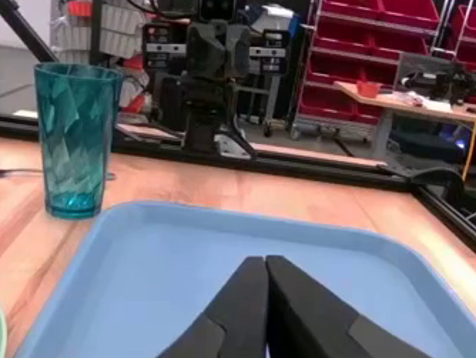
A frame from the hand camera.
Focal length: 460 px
Q: Compared with panning right, does panning the camera left carry more or less chance of the cup blocking the middle of the view?
A: more
Q: If the image were cropped to keep only x >= width / 2, would the cup be cut out?
A: yes
Q: Should the operator aim the camera further right or left to push the tray near (163, 250) out of the frame sooner?
A: right
